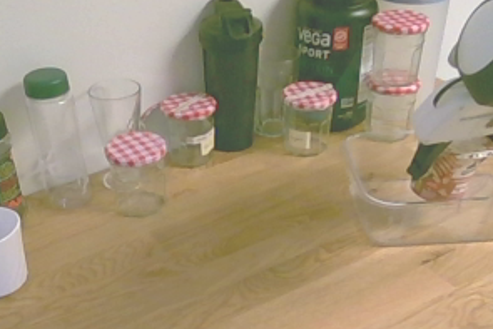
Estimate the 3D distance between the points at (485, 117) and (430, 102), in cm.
6.8
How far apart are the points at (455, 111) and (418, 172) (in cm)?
14.6
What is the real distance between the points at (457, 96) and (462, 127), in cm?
5.4
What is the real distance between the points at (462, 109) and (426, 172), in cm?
13.9
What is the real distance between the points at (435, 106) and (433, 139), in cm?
4.4
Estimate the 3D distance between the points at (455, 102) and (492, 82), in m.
0.139
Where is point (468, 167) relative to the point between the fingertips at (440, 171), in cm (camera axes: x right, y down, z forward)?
3.7, -0.5, 0.2
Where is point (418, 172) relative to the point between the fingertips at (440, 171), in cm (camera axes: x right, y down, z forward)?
-3.7, 0.5, -2.8
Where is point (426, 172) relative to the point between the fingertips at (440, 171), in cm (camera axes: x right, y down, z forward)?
-3.0, 0.6, -3.6
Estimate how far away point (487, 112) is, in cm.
70.8
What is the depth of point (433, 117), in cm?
69.5
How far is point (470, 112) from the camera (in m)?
0.697
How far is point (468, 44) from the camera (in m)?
0.554
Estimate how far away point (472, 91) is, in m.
0.561
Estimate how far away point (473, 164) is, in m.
0.837
